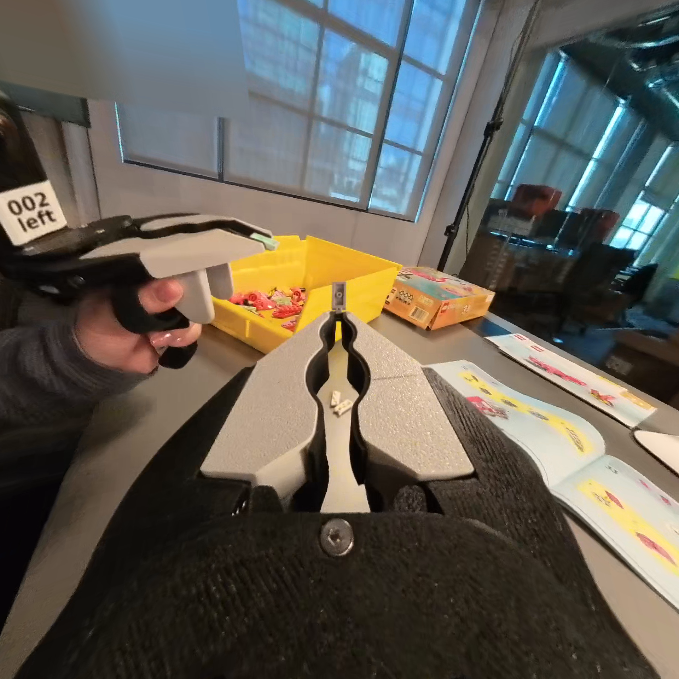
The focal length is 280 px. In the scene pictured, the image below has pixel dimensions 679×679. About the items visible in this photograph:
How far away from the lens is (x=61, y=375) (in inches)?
7.47

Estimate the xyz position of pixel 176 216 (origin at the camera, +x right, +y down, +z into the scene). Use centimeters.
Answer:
(-11.5, -8.7, 20.2)

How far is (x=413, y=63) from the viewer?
2750 millimetres

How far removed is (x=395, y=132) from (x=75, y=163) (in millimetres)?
2784

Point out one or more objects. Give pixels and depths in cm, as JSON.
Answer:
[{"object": "small grey plate", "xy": [338, 294], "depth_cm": 15.7}, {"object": "grey table", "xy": [220, 367], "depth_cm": 31.2}, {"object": "yellow bin", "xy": [330, 264], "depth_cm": 56.8}, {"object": "green brick", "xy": [270, 242], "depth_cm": 16.4}, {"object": "orange set box", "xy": [441, 297], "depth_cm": 51.2}]

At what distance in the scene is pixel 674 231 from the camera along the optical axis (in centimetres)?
408.9

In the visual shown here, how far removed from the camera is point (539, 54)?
2699 millimetres

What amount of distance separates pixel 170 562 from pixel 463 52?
428.1 cm

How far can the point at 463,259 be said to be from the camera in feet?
11.839

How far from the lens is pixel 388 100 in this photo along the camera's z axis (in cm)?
281.6

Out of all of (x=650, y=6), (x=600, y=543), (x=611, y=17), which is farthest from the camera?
(x=611, y=17)

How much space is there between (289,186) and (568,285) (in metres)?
3.231

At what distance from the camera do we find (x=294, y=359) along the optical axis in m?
0.100

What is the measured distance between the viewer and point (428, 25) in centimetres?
265.3

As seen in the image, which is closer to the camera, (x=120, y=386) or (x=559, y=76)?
(x=120, y=386)

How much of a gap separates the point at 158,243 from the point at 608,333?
4.382m

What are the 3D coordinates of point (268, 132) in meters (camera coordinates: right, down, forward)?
(-0.631, -1.842, 2.534)

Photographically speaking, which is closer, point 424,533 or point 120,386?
point 424,533
